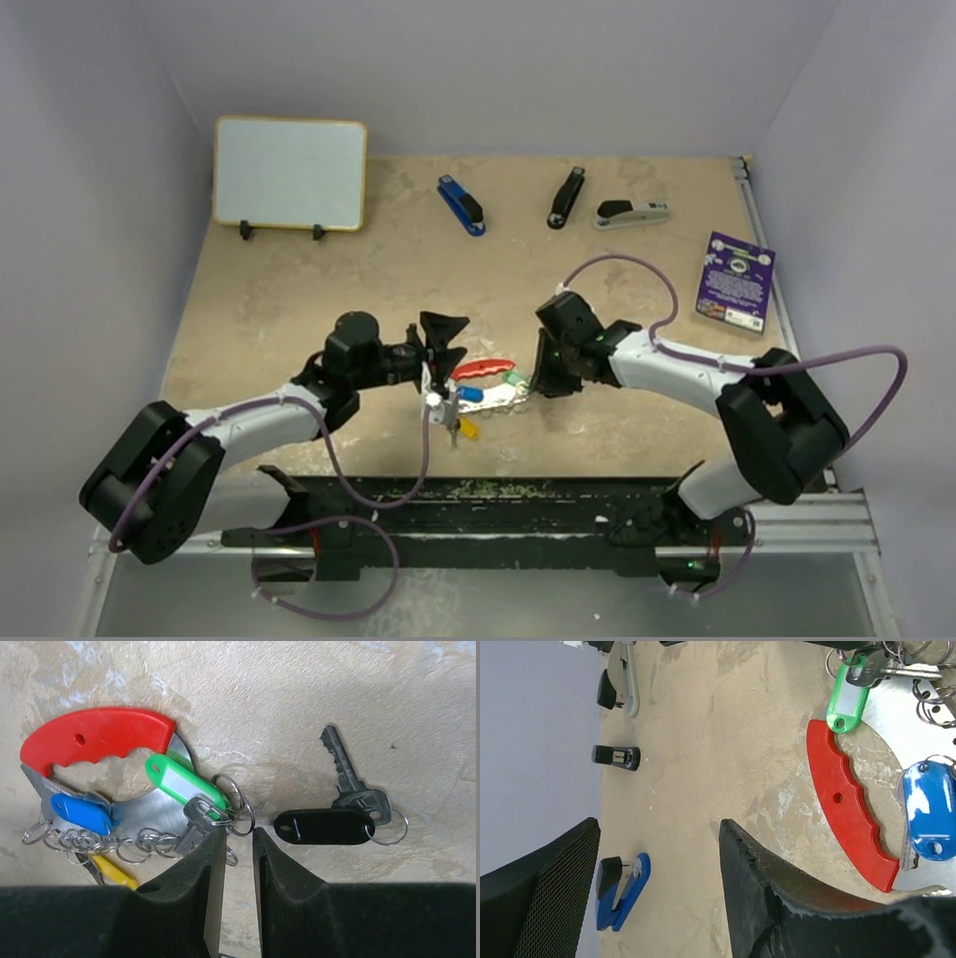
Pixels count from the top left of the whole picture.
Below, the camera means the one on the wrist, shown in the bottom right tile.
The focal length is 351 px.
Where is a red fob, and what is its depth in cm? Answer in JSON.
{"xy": [845, 807], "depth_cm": 21.4}
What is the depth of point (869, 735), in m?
0.212
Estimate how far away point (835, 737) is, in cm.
23.2
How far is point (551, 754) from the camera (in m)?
0.672
